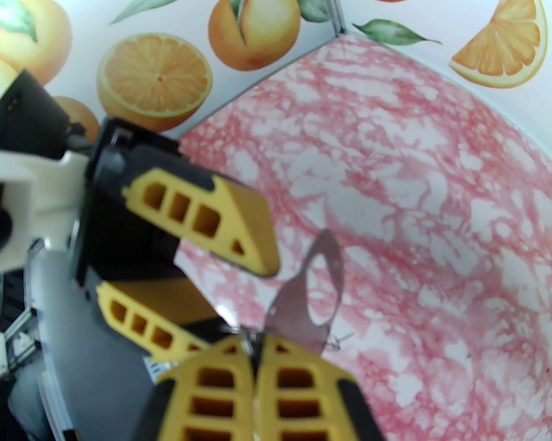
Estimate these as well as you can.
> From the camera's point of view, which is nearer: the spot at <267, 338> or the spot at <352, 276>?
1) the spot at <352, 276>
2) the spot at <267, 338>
2) the spot at <267, 338>
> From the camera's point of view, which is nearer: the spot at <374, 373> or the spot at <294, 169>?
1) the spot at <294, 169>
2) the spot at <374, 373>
2) the spot at <374, 373>
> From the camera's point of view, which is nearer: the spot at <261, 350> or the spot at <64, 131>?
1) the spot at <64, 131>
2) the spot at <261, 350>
2) the spot at <261, 350>
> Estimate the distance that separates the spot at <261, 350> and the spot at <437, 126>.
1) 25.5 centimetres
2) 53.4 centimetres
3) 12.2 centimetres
2) 53.4 centimetres
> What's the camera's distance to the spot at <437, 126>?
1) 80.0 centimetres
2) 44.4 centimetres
2) 44.4 centimetres
